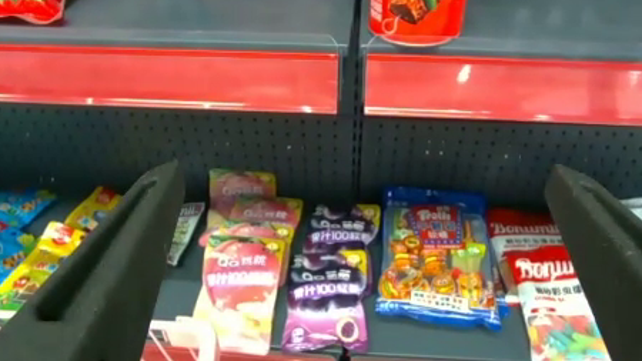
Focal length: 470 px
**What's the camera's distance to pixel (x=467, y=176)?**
Close to 0.741 meters.

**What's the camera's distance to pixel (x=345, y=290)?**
Close to 0.626 meters.

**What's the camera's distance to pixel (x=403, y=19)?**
Close to 0.300 meters.

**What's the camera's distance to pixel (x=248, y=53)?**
Close to 0.308 meters.

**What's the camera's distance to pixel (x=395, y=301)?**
Close to 0.594 meters.

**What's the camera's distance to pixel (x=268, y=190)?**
Close to 0.778 meters.

